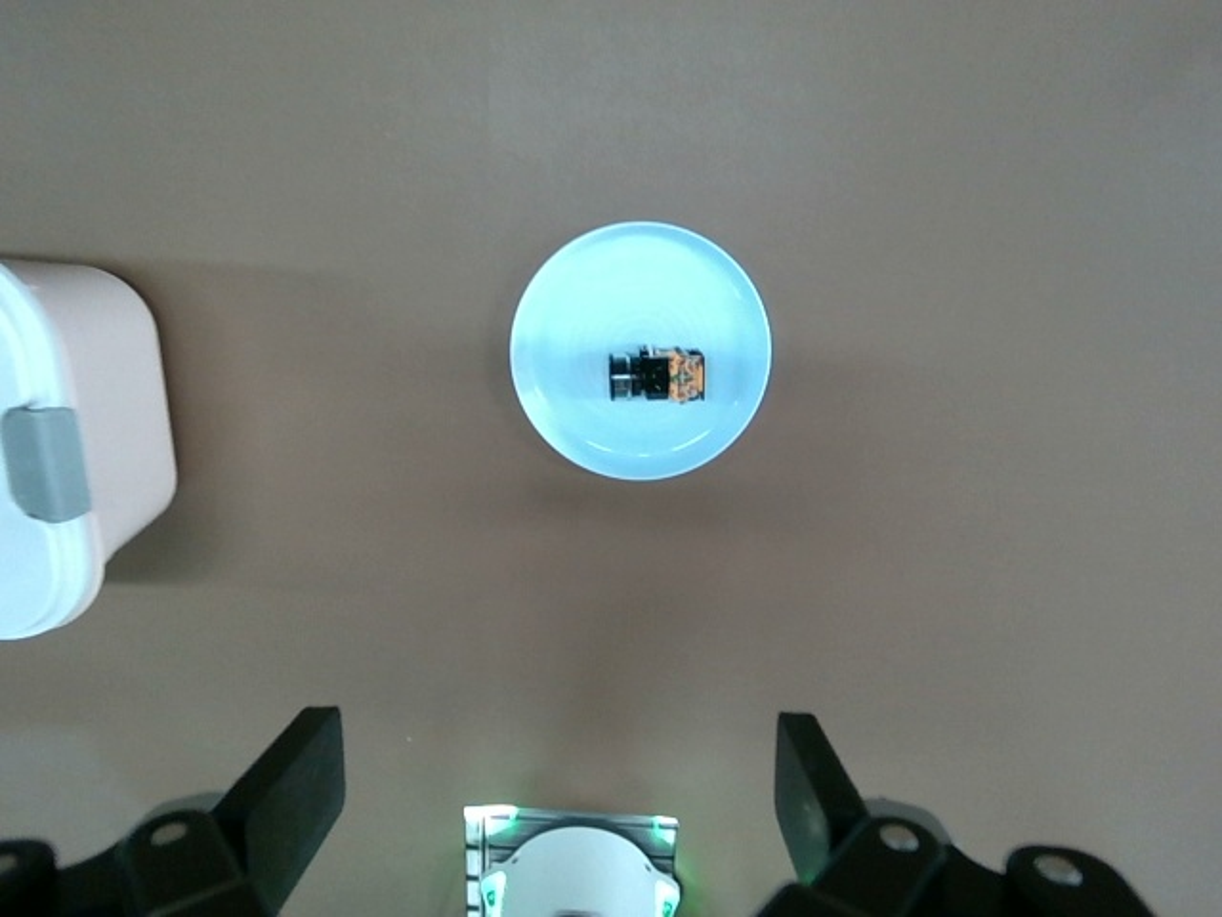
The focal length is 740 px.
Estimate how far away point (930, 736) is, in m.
0.649
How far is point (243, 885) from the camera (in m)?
0.087
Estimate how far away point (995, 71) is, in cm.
48.1
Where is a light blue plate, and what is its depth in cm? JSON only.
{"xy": [631, 285], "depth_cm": 52.6}
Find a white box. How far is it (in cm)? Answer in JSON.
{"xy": [86, 447], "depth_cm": 42.7}
